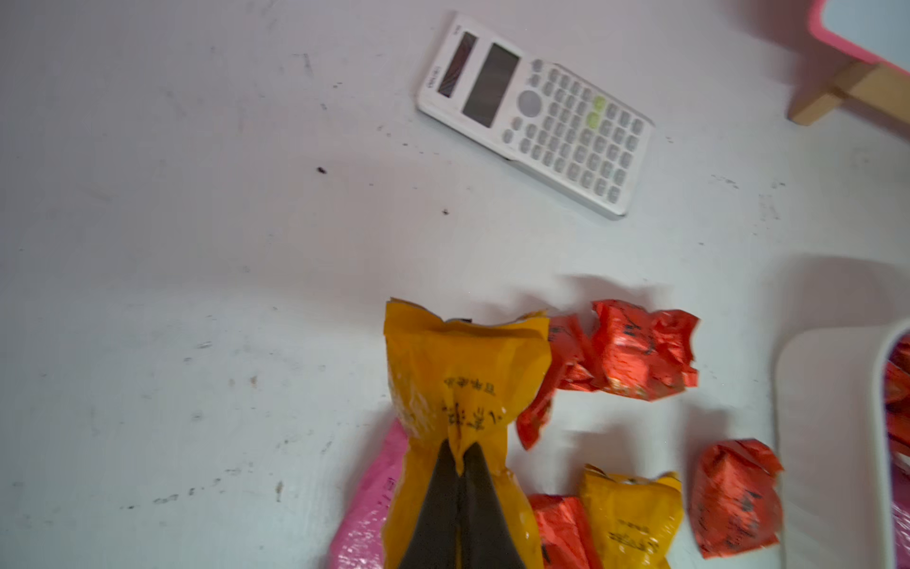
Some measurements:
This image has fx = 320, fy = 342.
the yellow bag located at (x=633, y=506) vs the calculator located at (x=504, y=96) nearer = the yellow bag
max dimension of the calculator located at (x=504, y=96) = 16.9 cm
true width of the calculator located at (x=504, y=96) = 8.2 cm
